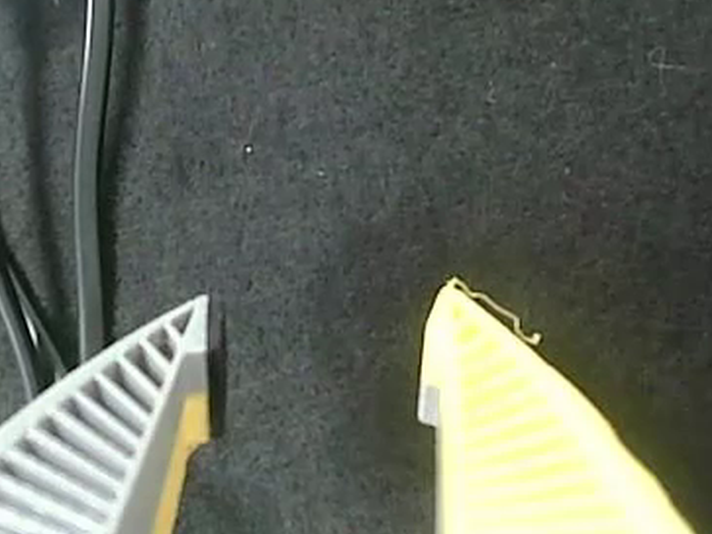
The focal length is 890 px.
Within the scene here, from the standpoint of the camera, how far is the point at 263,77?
0.517ft

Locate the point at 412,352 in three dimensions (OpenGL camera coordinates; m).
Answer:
(0.009, -0.014, -0.148)

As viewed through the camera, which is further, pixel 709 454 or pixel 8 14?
pixel 8 14

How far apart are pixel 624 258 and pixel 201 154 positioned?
0.07 m

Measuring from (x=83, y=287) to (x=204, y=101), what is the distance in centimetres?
4.1

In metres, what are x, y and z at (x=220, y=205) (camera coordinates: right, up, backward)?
(-0.024, 0.011, -0.158)

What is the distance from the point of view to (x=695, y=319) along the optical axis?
0.455 ft

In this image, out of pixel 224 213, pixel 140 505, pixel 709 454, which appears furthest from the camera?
pixel 224 213

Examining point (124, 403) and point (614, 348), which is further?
point (614, 348)

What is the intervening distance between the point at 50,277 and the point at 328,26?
70 millimetres

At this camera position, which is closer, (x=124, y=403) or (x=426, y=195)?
(x=124, y=403)

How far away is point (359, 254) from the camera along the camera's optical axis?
0.15m

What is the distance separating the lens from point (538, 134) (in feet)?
0.48

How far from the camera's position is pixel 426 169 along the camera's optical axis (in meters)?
0.15

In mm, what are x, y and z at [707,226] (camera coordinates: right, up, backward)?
(52, 6, -139)

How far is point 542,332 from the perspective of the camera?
0.14 meters

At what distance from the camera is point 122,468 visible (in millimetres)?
97

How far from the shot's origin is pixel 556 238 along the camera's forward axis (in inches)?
5.66

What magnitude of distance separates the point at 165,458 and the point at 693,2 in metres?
0.10

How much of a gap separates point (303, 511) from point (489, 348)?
55 millimetres

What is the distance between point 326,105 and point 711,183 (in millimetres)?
61

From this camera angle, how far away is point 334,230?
0.15 metres

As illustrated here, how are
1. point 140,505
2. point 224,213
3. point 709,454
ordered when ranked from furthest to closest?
point 224,213 > point 709,454 > point 140,505
